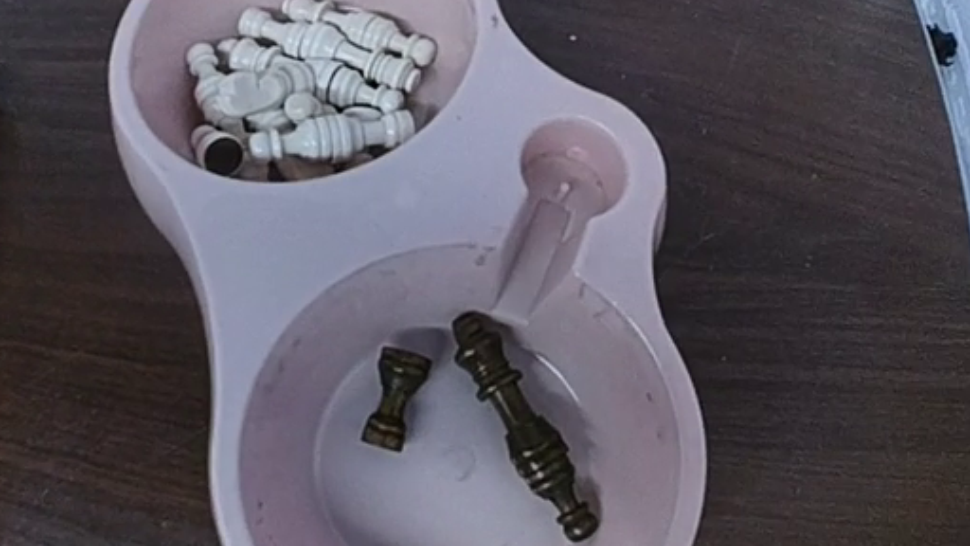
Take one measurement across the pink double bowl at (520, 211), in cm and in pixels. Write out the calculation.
Actual span: about 13.4 cm
Edges: (209, 353), (658, 235)
Span in the image = sqrt((658 - 209)^2 + (353 - 235)^2) = 464 px
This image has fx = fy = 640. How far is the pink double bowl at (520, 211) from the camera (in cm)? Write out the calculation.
Depth = focal length * actual span / span in the image = 640 * 13.4 / 464 = 18.5 cm
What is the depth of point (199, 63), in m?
0.225
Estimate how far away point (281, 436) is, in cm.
18.4
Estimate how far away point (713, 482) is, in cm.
21.5
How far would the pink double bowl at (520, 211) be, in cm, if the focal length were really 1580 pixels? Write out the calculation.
Depth = focal length * actual span / span in the image = 1580 * 13.4 / 464 = 45.6 cm
